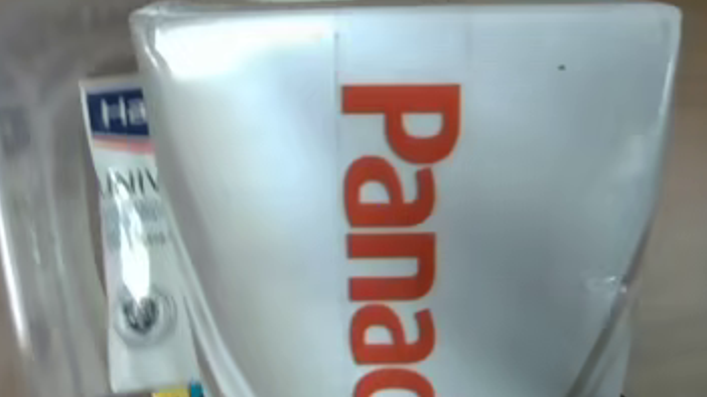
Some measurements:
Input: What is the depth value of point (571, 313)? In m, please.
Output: It's about 0.064 m away.
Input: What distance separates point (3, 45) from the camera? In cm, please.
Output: That's 27.1 cm.
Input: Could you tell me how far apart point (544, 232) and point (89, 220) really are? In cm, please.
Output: ~24.2 cm
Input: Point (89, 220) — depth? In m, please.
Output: Around 0.270 m.
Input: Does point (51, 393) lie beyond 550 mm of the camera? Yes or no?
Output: No
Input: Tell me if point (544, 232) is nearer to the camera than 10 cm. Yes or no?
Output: Yes
